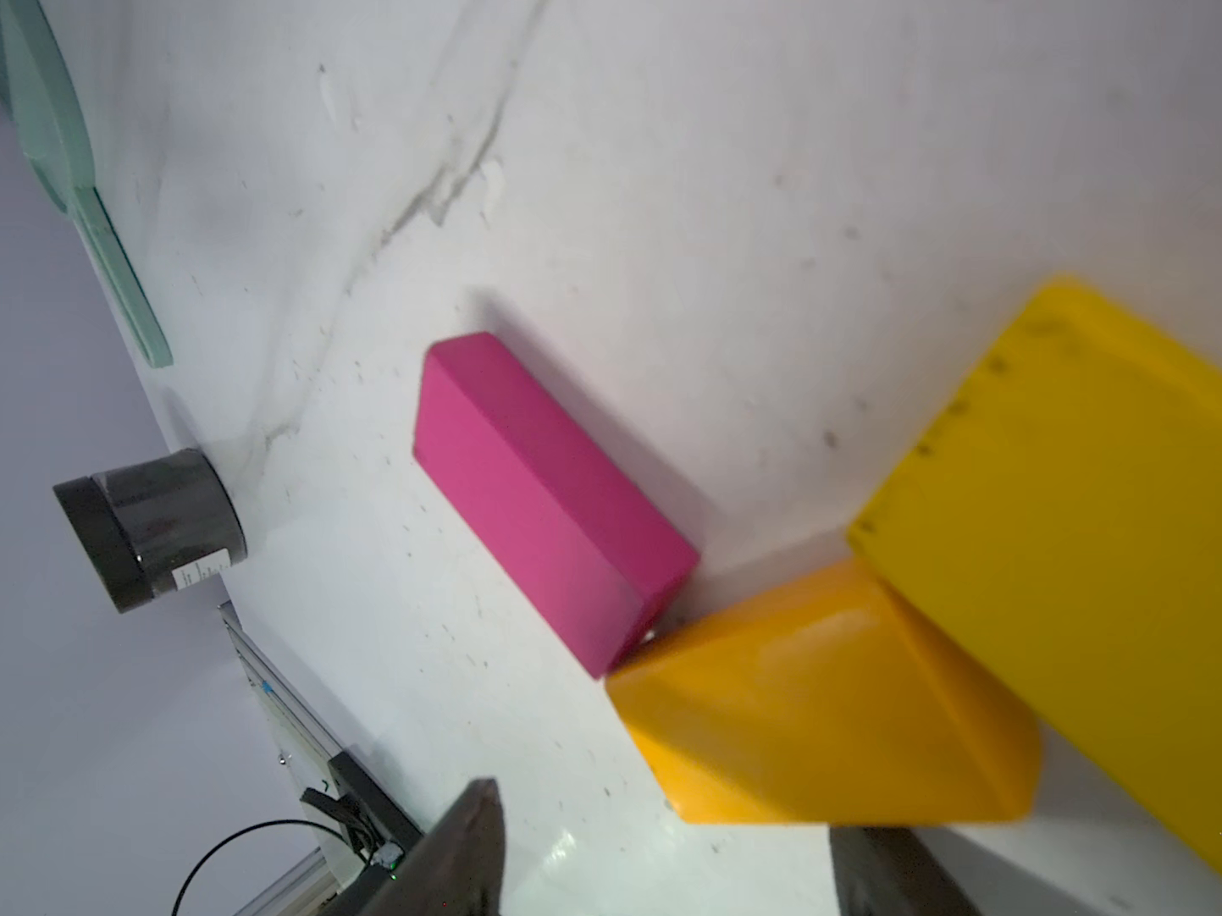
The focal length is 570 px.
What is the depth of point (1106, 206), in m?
0.051
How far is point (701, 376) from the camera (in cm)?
8.4
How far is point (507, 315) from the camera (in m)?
0.108
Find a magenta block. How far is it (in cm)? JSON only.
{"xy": [546, 496], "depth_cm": 9.3}
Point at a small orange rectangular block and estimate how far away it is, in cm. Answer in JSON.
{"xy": [821, 698], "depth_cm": 7.2}
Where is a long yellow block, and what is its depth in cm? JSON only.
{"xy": [1180, 618], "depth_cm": 4.8}
